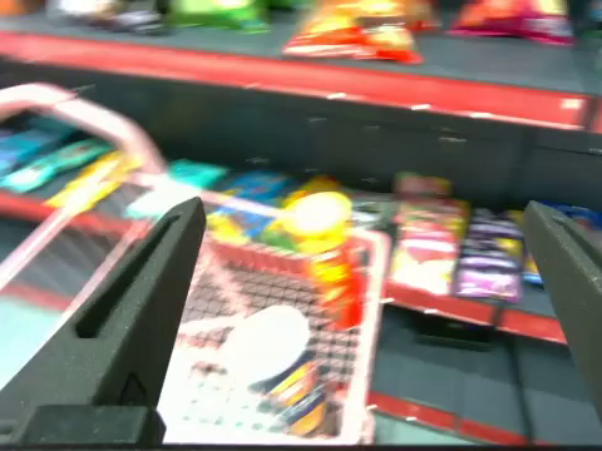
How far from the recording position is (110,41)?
2.313ft

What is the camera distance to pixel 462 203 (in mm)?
913

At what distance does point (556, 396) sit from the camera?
0.967 metres

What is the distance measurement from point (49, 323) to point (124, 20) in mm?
1125

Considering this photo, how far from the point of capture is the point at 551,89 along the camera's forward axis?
1.488 feet

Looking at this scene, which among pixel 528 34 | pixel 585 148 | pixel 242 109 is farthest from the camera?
pixel 242 109

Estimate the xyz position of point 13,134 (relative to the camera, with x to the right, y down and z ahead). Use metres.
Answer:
(-0.812, -0.257, 1.238)

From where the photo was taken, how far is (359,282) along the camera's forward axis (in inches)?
22.28

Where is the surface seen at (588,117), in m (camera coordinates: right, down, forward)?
(0.331, -0.125, 0.448)

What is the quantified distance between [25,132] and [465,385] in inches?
55.07

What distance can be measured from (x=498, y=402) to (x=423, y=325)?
0.260 m

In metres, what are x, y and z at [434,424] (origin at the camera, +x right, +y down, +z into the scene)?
(0.324, 0.483, 0.964)

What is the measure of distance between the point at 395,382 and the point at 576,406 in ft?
1.455

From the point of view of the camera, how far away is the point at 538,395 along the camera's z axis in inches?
38.33

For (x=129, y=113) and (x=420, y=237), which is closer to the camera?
(x=420, y=237)

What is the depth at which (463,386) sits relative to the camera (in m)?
1.009

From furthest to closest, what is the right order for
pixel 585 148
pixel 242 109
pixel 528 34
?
pixel 242 109
pixel 585 148
pixel 528 34

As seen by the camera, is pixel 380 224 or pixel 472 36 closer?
pixel 472 36

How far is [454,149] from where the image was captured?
0.876 meters

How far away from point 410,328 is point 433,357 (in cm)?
9.8

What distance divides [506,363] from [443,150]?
1.955 feet

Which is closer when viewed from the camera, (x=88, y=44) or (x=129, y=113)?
(x=88, y=44)

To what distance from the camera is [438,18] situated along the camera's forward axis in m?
0.671
